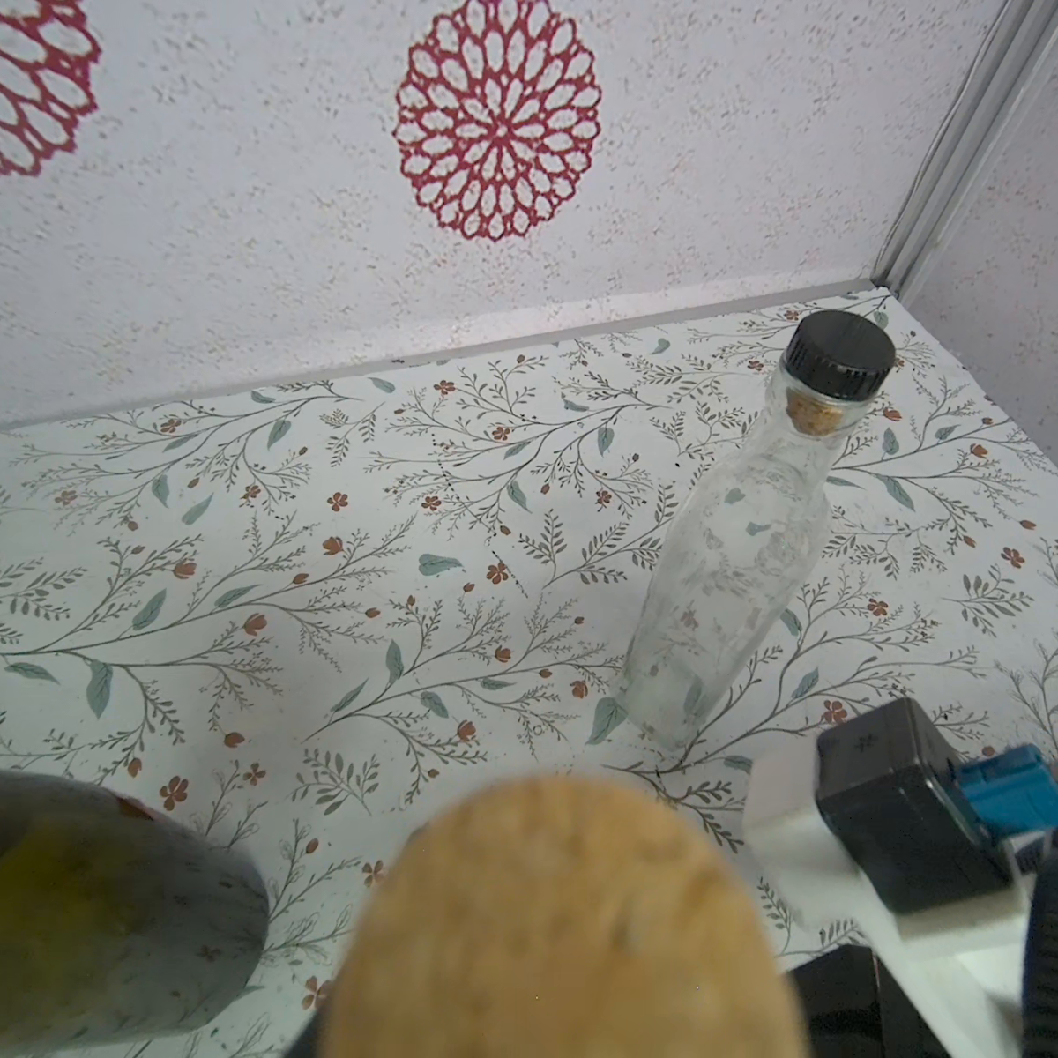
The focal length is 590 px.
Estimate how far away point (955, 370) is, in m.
0.573
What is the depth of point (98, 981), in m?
0.201
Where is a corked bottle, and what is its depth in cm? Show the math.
Position in the image: (747, 538)
Edges: (694, 487), (814, 563)
Size in the image = √((814 - 694)² + (563 - 487)²) = 142 px
Real size ≈ 5.6 cm
Depth = focal length × real size / size in the image = 590 × 5.6 / 142 = 23.3 cm
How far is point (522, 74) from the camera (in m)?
0.454
